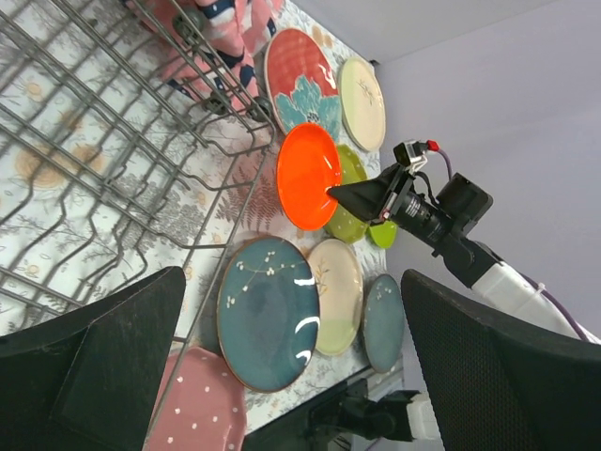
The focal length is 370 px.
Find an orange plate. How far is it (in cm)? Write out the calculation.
Pixel: (310, 171)
Opposite edges: (309, 123), (309, 229)
Span in pixels = 229 - 123 = 106 px
Actual span ≈ 14.7 cm
Depth = focal length · actual span / span in pixels = 370 · 14.7 / 106 = 51.3 cm
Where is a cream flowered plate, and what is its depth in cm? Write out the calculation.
Pixel: (363, 113)
Opposite edges: (356, 58), (368, 150)
Span in pixels = √((368 - 356)² + (150 - 58)²) = 93 px
Actual span ≈ 20.9 cm
Depth = focal length · actual span / span in pixels = 370 · 20.9 / 93 = 83.2 cm
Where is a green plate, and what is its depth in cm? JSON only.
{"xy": [343, 225], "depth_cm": 72.3}
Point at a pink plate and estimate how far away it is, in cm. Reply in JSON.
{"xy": [203, 415], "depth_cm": 43.7}
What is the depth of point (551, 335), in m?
0.079
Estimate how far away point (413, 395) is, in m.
0.615
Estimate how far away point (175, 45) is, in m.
0.375
